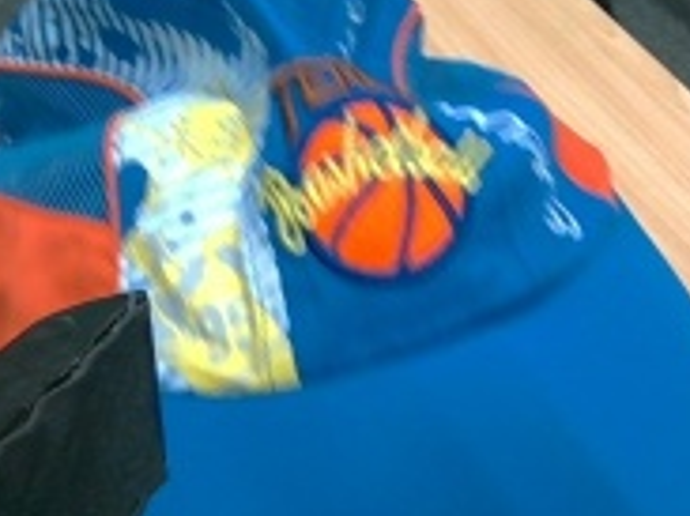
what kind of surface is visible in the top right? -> A light wood-look surface, probably a tabletop.
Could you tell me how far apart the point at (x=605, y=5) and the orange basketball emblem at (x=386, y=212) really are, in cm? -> 143.7 cm
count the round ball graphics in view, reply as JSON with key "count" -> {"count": 1}
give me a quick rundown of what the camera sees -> A blurry close-up of a blue fabric item, which looks like a cap, with an orange basketball emblem and yellow lettering across it. There is a white and yellow patterned patch beside the emblem, plus orange-red areas and trim. A dark gripper part pokes in at the lower left, and a light wood-look surface shows at the upper right.
